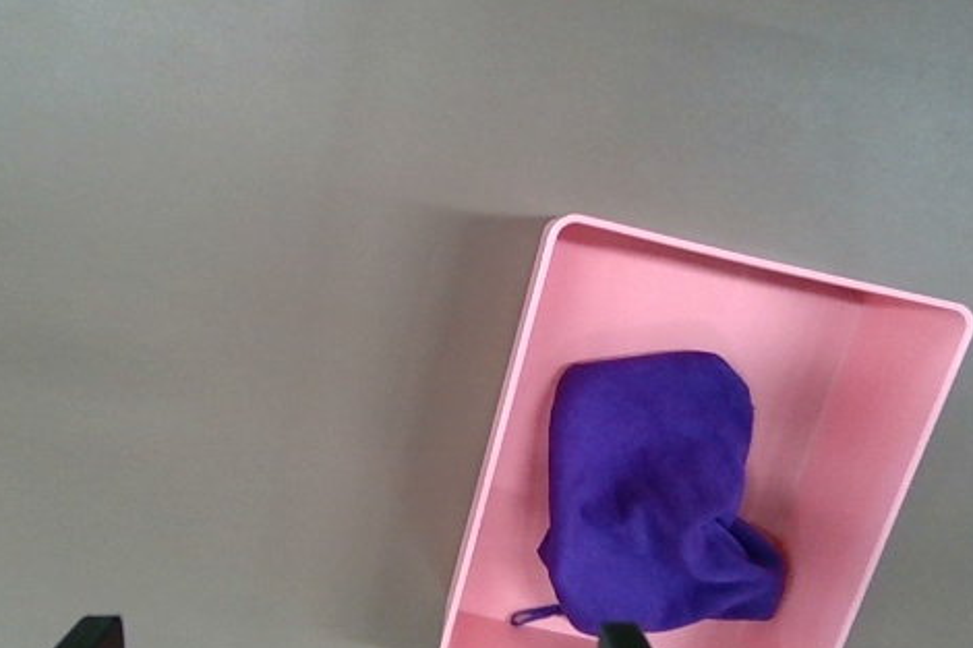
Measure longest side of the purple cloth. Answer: 199 millimetres.
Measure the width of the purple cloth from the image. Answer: 137 millimetres.
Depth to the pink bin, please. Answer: 545 millimetres.
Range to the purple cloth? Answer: 555 millimetres.
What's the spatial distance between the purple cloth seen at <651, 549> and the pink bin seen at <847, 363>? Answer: 185 millimetres.
